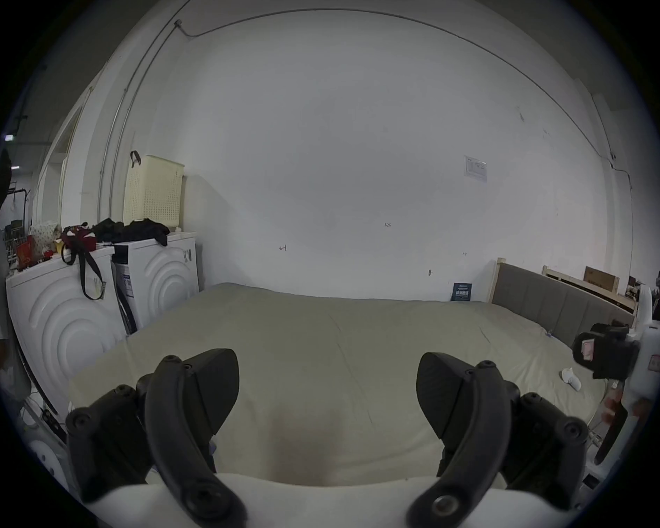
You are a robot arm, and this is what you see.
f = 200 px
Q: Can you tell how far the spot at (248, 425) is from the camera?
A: 0.315 m or so.
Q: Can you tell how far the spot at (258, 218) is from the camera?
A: 1.193 m or so.
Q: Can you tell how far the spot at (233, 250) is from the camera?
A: 1.234 m or so.
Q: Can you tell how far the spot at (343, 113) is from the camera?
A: 1.051 m or so.
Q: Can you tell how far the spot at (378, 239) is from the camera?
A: 1.196 m or so.
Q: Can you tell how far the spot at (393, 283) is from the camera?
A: 1.242 m or so.
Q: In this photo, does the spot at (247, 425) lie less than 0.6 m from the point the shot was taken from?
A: yep
